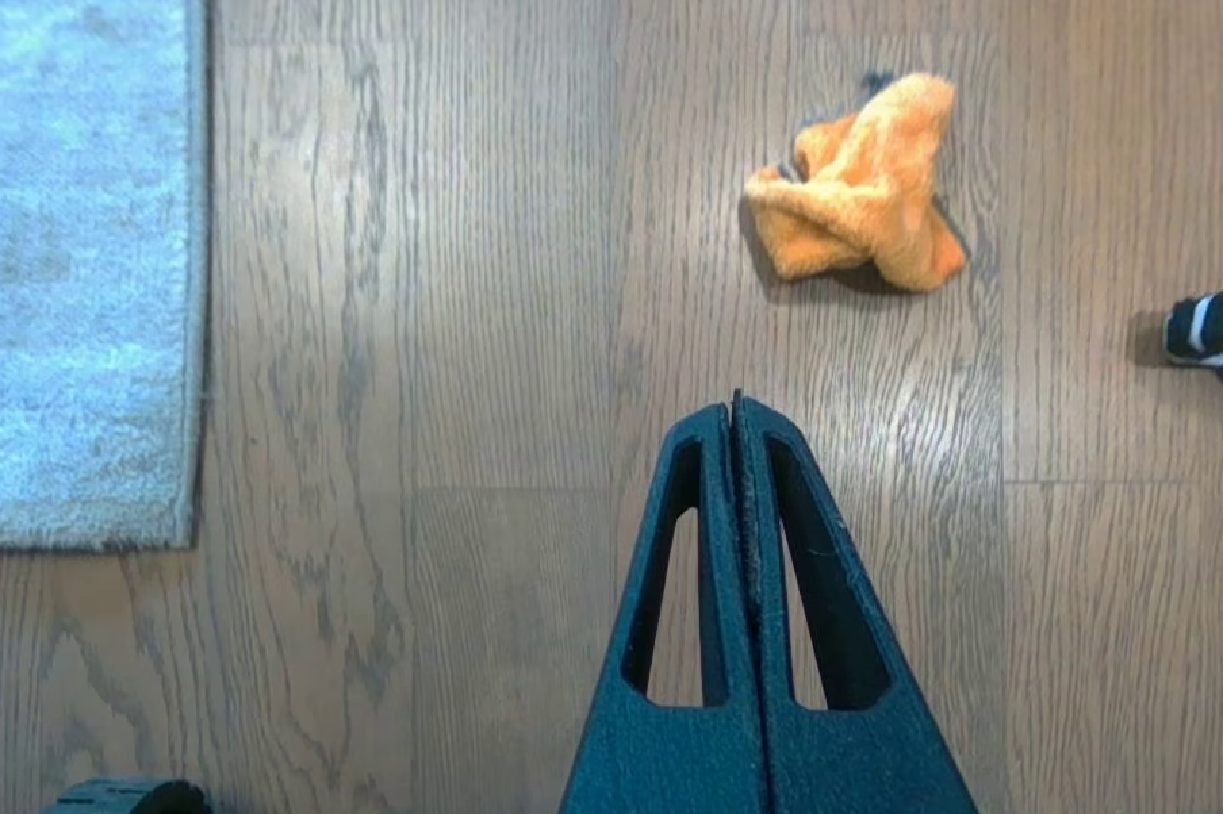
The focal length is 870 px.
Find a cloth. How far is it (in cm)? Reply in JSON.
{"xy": [855, 185], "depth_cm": 49.4}
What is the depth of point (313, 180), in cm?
57.1
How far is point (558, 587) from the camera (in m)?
0.557
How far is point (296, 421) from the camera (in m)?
0.567
